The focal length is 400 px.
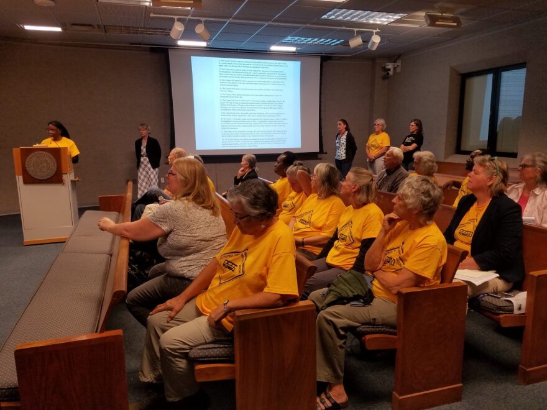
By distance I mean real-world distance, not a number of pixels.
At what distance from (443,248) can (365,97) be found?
24.2 ft

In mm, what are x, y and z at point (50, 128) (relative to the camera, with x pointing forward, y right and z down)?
(5254, -2956, -1007)

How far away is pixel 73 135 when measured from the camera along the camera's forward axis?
7.09 meters

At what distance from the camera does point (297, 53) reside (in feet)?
25.4

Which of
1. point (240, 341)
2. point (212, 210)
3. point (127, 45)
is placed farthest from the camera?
point (127, 45)

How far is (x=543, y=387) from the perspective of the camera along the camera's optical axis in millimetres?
2029

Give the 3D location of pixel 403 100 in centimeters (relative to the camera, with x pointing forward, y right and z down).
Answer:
(803, 263, -212)

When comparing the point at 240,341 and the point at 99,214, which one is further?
the point at 99,214

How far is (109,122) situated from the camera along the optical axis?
23.7ft

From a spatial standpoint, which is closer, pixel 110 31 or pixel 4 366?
pixel 4 366

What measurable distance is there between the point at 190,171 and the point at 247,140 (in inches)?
224

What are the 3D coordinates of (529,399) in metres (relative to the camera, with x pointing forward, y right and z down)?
(1.94, 1.25, 0.95)

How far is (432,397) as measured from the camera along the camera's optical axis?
1882 mm

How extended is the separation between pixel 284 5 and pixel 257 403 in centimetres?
463

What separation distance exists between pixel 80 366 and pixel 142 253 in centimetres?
181

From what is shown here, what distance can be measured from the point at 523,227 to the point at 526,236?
6 cm

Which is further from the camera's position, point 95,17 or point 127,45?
point 127,45

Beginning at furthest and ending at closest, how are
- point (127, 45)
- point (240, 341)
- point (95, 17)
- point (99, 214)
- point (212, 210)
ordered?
point (127, 45) → point (95, 17) → point (99, 214) → point (212, 210) → point (240, 341)

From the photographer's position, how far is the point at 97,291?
90.1 inches

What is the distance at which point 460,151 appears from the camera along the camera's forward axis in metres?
7.05

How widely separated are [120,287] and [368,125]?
8.06m

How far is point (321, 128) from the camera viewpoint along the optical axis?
8398 mm

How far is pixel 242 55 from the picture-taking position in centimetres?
746
